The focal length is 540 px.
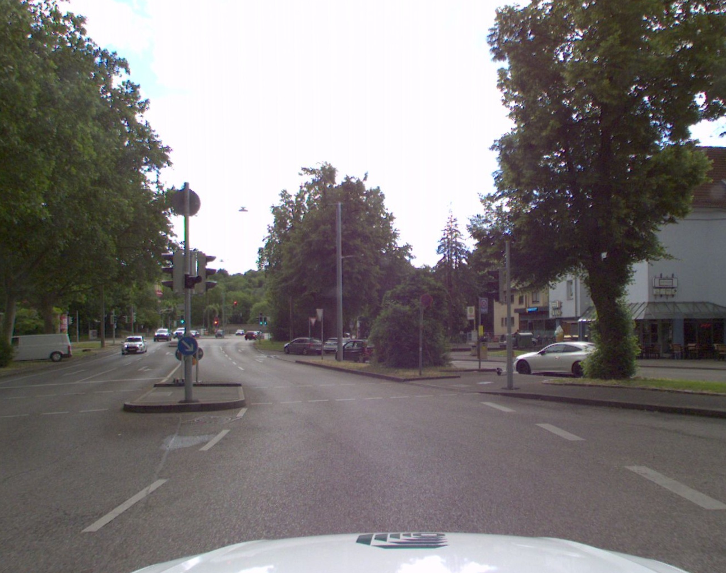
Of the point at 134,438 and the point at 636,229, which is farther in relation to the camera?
the point at 636,229

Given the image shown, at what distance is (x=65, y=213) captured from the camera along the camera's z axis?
24.9 meters

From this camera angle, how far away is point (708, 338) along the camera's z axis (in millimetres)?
37391

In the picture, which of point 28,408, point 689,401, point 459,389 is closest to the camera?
point 689,401

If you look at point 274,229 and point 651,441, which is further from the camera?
point 274,229

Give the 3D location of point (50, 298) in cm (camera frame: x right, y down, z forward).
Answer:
(-2535, 110, 4616)

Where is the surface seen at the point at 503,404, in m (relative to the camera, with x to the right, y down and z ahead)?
(3.11, 2.57, 11.60)

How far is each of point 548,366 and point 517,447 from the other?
1604cm

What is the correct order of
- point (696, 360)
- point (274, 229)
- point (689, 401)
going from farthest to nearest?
point (274, 229) > point (696, 360) > point (689, 401)

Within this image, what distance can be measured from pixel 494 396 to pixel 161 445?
8.33 m

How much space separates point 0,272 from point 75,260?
6.02 meters

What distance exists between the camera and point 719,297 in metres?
30.8

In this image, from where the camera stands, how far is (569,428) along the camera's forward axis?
8.39 metres

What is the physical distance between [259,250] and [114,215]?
47259 mm

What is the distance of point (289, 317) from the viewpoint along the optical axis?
76197 millimetres

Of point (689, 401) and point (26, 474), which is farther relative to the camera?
point (689, 401)

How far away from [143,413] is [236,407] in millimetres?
1808

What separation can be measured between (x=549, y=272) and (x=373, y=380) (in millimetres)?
7143

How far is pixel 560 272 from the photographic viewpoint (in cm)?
1607

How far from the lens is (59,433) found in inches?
352

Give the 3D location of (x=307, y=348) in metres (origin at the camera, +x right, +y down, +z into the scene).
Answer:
(-4.52, 5.22, 45.82)

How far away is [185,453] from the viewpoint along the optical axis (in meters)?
7.15

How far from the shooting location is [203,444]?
7.78 metres
